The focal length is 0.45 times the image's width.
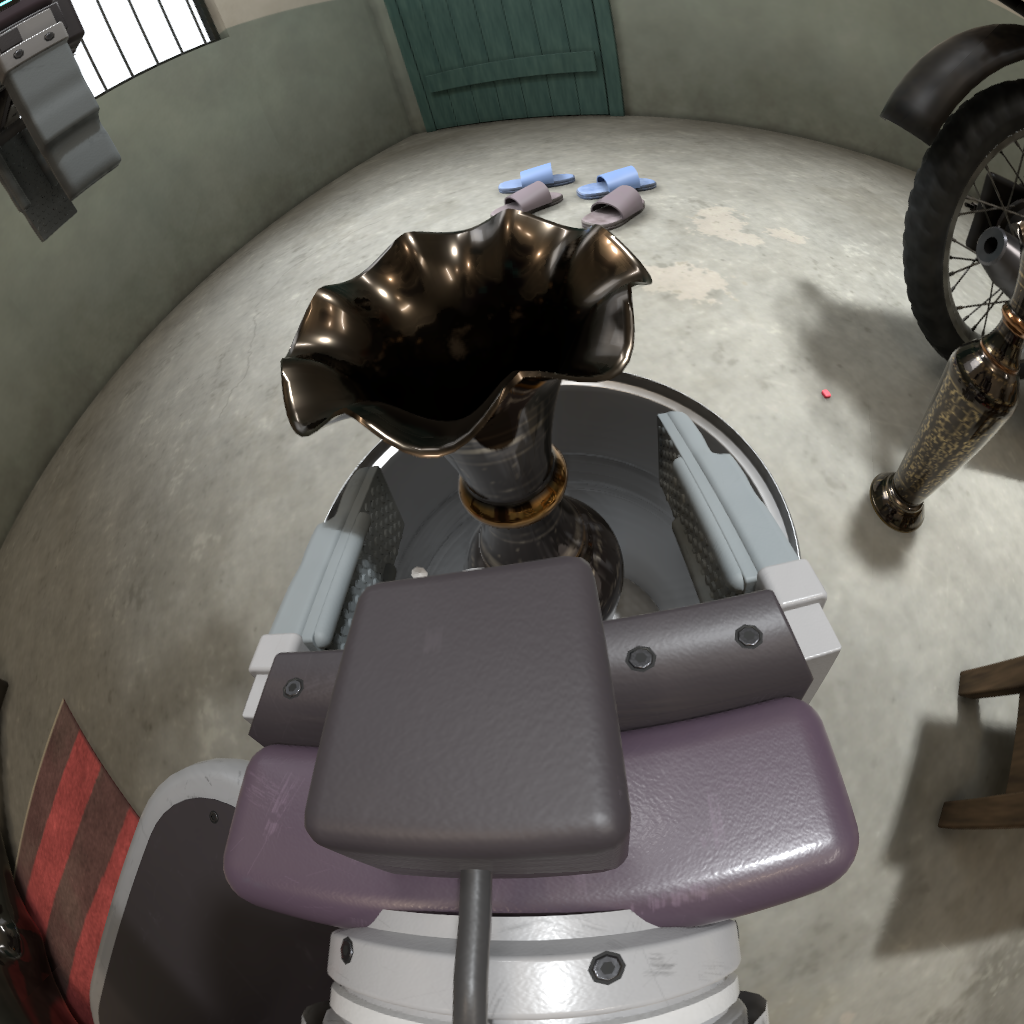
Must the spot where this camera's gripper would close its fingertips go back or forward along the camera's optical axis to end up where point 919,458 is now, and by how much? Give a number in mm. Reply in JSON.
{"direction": "forward", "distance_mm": 207}

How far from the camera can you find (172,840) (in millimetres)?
187

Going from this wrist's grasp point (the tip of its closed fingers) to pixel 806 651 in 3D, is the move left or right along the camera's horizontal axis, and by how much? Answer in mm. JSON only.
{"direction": "right", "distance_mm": 49}

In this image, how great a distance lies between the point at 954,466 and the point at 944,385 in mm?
93

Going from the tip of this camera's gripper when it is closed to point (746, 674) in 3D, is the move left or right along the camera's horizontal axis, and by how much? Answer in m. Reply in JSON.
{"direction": "right", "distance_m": 0.031}

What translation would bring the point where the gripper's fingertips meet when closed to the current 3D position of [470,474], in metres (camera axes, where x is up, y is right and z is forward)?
(-0.001, -0.018, 0.005)

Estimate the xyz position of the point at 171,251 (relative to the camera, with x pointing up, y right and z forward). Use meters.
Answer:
(1.010, -1.320, 1.238)

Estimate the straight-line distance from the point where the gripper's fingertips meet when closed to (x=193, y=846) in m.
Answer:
0.303

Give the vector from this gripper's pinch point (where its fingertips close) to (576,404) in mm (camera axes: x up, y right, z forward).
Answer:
(63, 43, 165)

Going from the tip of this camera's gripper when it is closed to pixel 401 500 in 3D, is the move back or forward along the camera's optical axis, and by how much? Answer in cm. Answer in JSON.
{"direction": "forward", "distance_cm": 17.2}

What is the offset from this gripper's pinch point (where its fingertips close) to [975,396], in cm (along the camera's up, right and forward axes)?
(9.1, 41.8, 9.9)

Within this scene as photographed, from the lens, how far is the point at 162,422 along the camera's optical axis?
0.889m

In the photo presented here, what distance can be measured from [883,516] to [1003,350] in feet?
0.887

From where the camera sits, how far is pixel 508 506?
0.590ft

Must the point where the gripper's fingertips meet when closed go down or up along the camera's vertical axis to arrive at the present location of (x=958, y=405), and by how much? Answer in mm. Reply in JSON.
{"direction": "up", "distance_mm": 87}

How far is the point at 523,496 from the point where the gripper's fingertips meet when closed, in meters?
0.021

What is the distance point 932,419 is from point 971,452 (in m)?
0.057

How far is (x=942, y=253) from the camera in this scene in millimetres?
356

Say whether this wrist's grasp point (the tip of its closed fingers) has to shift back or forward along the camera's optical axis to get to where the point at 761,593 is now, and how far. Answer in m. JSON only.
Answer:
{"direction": "back", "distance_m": 0.088}

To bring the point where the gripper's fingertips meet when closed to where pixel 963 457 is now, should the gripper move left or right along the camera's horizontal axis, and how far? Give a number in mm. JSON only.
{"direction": "right", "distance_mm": 461}
